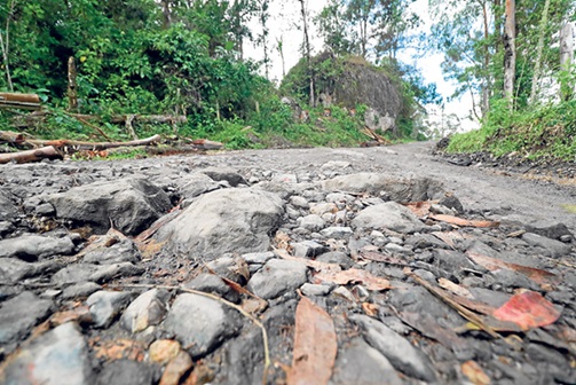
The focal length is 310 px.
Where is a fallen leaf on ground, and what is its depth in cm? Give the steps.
Pixel: (519, 268)
Edge pixels: (466, 254), (557, 281)
Size in the image = sqrt((557 - 466)^2 + (281 - 254)^2) = 95 px
Real size ≈ 15.0 cm
Depth = focal length * real size / size in the image = 310 * 15.0 / 95 = 48.9 cm
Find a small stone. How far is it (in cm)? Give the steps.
Pixel: (200, 323)
Edge pixels: (166, 316), (237, 331)
Size in the image = sqrt((237 - 166)^2 + (331 - 316)^2) = 73 px
Real size ≈ 9.1 cm
Depth = focal length * real size / size in the image = 310 * 9.1 / 73 = 38.6 cm
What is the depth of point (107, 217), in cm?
65.0
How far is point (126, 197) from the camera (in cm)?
67.1
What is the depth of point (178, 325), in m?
0.380
